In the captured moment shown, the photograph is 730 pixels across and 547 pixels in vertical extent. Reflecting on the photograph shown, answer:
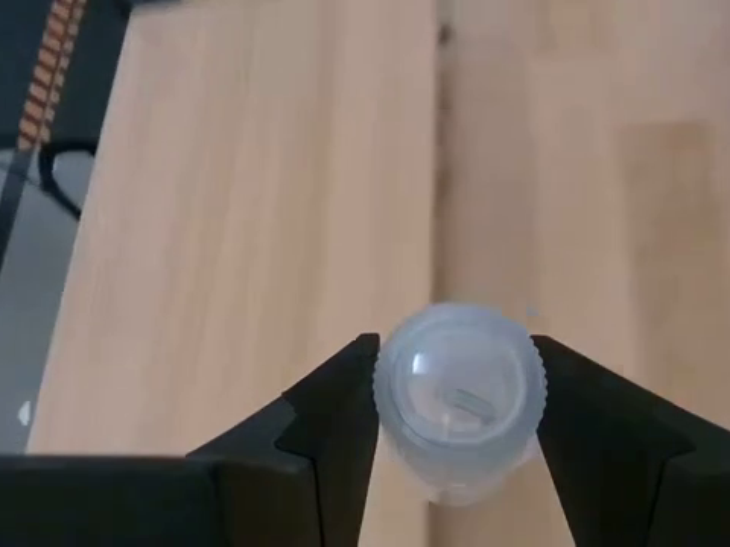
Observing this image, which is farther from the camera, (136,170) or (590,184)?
(136,170)

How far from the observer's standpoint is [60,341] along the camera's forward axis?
257mm

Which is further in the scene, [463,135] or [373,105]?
[463,135]

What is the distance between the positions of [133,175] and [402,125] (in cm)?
15.1

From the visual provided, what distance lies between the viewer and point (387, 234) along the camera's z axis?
0.770 ft

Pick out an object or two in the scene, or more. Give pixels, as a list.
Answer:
- small clear bottle (458, 397)

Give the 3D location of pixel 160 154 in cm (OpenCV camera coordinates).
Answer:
(-11.2, -6.6, 28.2)

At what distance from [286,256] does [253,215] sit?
0.100ft

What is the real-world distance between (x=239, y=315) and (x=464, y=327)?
0.172 m

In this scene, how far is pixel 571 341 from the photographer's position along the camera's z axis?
240mm

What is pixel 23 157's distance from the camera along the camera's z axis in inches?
60.62

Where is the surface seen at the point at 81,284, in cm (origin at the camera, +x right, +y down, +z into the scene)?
(-14.5, 0.6, 26.6)

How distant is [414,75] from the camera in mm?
258

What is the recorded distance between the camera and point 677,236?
0.242 meters

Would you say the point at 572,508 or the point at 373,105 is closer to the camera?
the point at 572,508

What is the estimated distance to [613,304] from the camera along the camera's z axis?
24.0 cm

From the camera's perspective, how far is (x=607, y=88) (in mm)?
276

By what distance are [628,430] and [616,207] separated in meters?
0.224
